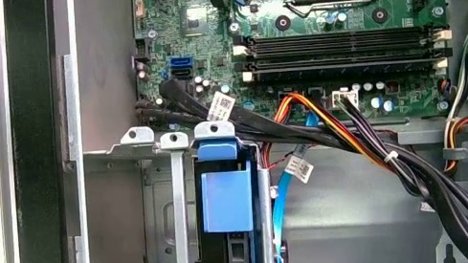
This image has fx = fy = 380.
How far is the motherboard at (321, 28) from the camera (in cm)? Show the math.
Actual span ≈ 24.0 cm
Opposite edges: (135, 28), (447, 28)
Span in pixels = 447 − 135 = 312 px
Depth = focal length × actual span / span in pixels = 380 × 24.0 / 312 = 29.2 cm
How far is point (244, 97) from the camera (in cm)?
30.1
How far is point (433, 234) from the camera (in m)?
0.310
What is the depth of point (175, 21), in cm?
30.5
